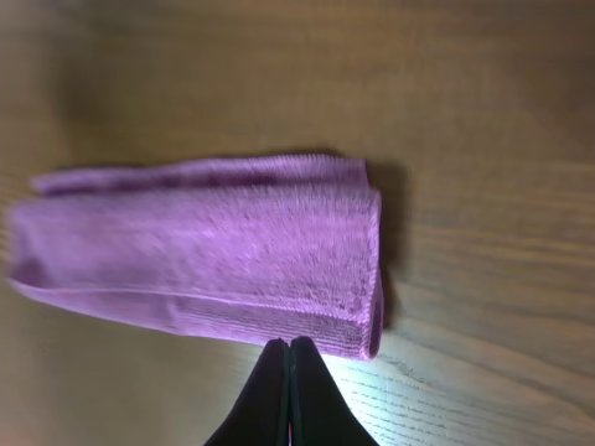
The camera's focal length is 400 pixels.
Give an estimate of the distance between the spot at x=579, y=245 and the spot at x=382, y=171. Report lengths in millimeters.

101 mm.

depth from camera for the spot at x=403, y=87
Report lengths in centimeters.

22.2 cm.

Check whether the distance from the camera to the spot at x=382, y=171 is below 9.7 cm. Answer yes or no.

No.

